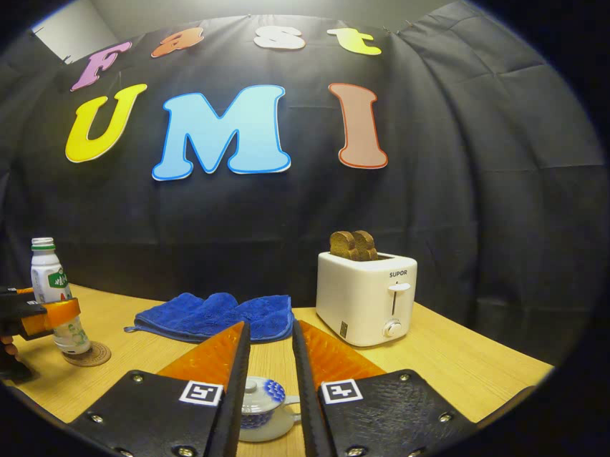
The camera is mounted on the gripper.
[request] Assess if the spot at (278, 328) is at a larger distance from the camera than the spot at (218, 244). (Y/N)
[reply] N
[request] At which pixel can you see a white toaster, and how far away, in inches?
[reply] (366, 297), 13.0 in
